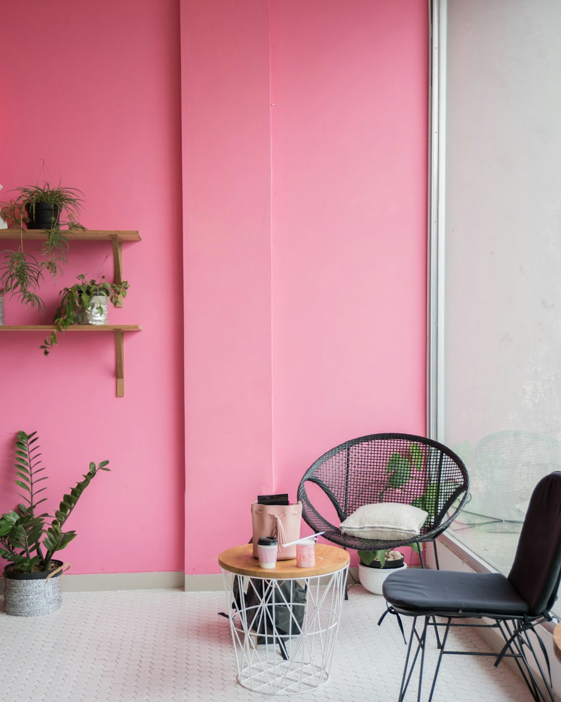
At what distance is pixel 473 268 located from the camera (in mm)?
3209

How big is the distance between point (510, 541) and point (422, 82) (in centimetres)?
243

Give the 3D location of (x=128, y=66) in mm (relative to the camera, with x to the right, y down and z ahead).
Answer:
(-807, -1510, 3611)

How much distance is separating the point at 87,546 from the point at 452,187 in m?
2.67

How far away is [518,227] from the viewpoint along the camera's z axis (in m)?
2.66

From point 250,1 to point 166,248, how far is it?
4.46ft

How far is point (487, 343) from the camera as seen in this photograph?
3029 mm

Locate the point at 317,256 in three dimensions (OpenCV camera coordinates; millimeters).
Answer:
(203, -513, 3689)

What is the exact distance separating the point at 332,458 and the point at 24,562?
5.18 ft

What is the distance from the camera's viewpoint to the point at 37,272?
11.6 feet

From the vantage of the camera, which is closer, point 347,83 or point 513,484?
point 513,484

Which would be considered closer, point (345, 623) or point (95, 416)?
point (345, 623)

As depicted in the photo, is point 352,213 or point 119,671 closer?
point 119,671

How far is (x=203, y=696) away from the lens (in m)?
2.41

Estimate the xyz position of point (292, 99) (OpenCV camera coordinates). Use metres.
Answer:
(0.06, -1.36, 3.66)

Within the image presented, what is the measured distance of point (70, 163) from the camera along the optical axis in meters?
3.58

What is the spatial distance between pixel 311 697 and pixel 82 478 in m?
1.76

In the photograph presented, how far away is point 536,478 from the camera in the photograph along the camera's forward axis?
249 cm

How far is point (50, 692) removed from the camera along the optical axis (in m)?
2.46

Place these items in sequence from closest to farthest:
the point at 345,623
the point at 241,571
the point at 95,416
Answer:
the point at 241,571 < the point at 345,623 < the point at 95,416

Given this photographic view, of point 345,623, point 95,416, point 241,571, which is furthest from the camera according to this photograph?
point 95,416

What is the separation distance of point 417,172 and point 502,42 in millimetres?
925

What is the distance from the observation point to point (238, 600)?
2.88 meters
